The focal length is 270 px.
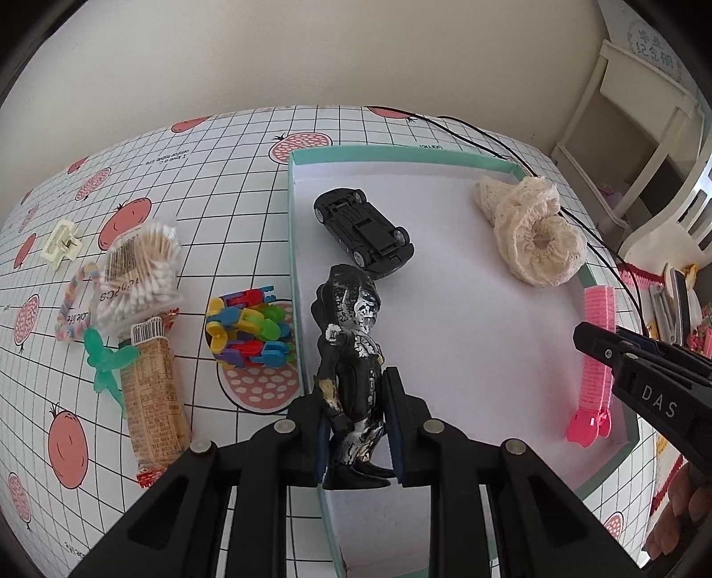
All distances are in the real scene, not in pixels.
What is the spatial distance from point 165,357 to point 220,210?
0.13 m

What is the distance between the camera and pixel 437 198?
214 mm

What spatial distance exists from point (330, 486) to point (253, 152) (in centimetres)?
29.1

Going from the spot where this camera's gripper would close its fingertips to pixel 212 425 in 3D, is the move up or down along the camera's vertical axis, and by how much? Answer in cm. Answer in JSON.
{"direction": "down", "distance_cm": 3.2}

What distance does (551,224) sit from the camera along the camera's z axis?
172mm

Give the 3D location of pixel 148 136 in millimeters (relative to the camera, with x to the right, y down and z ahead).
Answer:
(-318, -263, 268)

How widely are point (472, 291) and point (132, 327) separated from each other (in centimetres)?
21.8

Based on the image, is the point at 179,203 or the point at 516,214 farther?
the point at 179,203

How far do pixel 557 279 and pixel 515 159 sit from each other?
0.749 ft

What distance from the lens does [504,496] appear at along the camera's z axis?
54 mm

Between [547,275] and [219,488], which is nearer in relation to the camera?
[219,488]

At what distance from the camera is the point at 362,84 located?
324 mm

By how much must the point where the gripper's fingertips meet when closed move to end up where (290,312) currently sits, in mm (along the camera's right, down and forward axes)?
(-38, -31, 31)

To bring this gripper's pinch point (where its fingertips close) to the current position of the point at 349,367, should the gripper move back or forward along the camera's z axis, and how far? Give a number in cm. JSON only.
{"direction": "back", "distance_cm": 2.5}

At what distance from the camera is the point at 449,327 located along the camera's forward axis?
0.16 metres

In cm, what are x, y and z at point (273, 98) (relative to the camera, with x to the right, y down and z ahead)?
(-13.2, -33.7, 33.3)

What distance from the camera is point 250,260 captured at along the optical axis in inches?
6.98

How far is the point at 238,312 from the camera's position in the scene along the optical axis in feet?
0.39

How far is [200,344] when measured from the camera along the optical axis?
148 mm

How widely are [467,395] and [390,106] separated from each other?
17.14 inches

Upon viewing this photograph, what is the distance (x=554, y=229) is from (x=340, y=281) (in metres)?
0.17

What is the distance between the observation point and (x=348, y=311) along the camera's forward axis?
4.75 inches

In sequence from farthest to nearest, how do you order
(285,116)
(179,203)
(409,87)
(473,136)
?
(409,87)
(473,136)
(285,116)
(179,203)

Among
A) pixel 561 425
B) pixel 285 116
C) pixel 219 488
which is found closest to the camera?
pixel 219 488

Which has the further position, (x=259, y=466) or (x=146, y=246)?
(x=146, y=246)

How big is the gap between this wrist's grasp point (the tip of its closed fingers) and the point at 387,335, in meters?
0.04

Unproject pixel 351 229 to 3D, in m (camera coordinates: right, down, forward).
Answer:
(-0.002, -0.046, 0.160)
